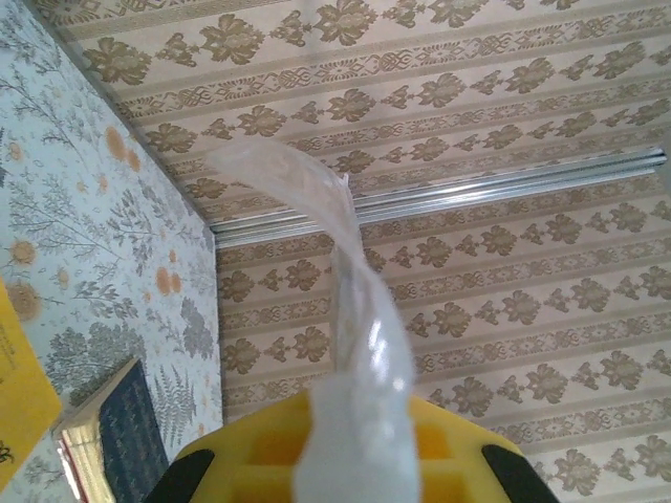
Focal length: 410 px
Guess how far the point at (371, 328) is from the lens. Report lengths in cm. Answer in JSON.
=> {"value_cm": 8.4}
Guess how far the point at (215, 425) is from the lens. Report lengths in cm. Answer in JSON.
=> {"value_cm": 63.7}
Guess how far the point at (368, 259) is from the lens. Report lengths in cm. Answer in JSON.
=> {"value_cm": 82.8}
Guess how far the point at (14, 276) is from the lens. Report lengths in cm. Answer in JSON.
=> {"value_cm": 29.8}
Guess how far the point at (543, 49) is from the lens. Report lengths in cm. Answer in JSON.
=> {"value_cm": 56.3}
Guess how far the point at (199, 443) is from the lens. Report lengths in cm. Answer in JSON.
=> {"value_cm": 6.6}
